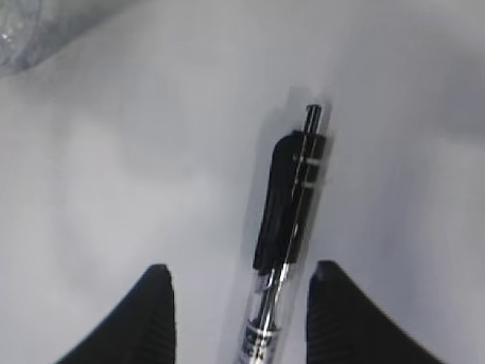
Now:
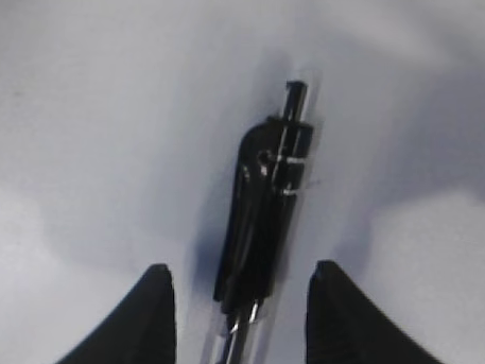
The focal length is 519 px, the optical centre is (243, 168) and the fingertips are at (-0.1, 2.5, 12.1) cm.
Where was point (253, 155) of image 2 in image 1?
[281, 157]
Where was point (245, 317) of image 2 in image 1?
[276, 277]
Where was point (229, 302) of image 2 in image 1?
[264, 268]
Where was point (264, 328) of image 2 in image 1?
[292, 292]
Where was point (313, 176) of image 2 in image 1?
[328, 175]
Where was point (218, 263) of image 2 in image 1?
[256, 240]
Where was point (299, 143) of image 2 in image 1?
[315, 149]
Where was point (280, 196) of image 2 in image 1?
[301, 187]
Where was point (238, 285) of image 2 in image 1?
[271, 255]
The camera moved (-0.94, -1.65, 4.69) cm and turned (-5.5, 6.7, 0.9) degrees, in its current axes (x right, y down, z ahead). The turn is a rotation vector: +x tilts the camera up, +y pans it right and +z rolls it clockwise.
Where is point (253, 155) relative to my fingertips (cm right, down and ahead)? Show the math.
Match in image 1: (281, 157)
Lens distortion: small
With the camera's turn undone = (281, 157) rotated by (5.5, -6.7, -0.9) degrees = (220, 107)
Parallax in y = 107 - 155 = -48 px
Pixels from centre = 107 - 168 = -61 px
Depth = (focal length * move down - pixels from centre * move ahead) / parallax = (519 * (-1.65) - (-61) * 4.69) / (-48) = (-856.35 - (-286.09)) / (-48) = -570.26 / (-48) = 11.9 cm
Right of the camera = (x - centre x) * depth / focal length = (253 - 243) * 11.9 / 519 = 0.2 cm
Down from the camera = (y - centre y) * depth / focal length = (155 - 168) * 11.9 / 519 = -0.3 cm
Offset = (right, down, depth) - fingertips = (0.2, -0.3, 11.9) - (-0.1, 2.5, 12.1) = (0.3, -2.8, -0.2) cm
Between the fingers? no
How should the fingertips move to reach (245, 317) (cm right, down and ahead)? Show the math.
Match in image 1: (276, 277)
Lens distortion: small
With the camera's turn undone = (276, 277) rotated by (5.5, -6.7, -0.9) degrees = (216, 226)
Parallax in y = 226 - 317 = -91 px
Pixels from centre = 226 - 168 = 58 px
Depth = (focal length * move down - pixels from centre * move ahead) / parallax = (519 * (-1.65) - 58 * 4.69) / (-91) = (-856.35 - 272.02) / (-91) = -1128.37 / (-91) = 12.4 cm
Right of the camera = (x - centre x) * depth / focal length = (245 - 243) * 12.4 / 519 = 0.0 cm
Down from the camera = (y - centre y) * depth / focal length = (317 - 168) * 12.4 / 519 = 3.6 cm
Offset = (right, down, depth) - fingertips = (0.0, 3.6, 12.4) - (-0.1, 2.5, 12.1) = (0.1, 1.1, 0.3) cm
Between the fingers? maybe
